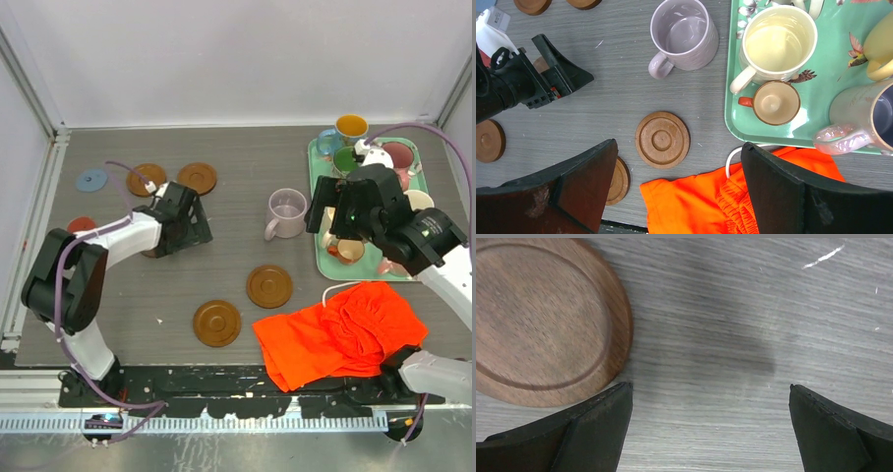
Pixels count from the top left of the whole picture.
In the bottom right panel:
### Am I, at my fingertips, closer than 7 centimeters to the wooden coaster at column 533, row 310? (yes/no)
no

